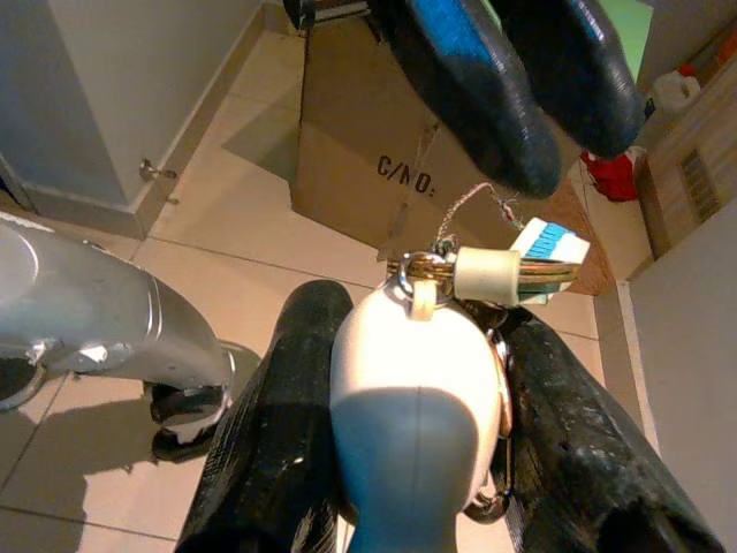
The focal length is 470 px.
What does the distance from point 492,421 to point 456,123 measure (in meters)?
0.07

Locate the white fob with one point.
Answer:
(409, 392)

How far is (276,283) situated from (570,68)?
2.865ft

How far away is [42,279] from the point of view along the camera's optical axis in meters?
0.27

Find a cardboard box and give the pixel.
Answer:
[380, 151]

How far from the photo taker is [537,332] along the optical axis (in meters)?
0.07

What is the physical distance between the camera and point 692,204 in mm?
1047

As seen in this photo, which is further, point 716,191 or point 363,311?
point 716,191

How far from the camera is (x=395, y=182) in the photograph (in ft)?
2.96

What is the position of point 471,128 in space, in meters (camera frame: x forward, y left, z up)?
(0.101, -0.022, 0.031)

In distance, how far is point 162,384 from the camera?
0.44 meters

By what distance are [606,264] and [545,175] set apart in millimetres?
1111

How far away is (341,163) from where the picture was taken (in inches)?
36.09

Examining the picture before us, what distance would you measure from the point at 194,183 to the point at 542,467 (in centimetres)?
113.3

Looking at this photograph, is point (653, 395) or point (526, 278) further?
point (653, 395)

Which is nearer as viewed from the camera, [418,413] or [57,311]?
[418,413]

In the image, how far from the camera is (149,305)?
0.34m

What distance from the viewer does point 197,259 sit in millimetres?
979

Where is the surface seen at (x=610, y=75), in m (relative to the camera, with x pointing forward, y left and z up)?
(0.119, -0.062, 0.050)

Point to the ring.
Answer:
[425,267]
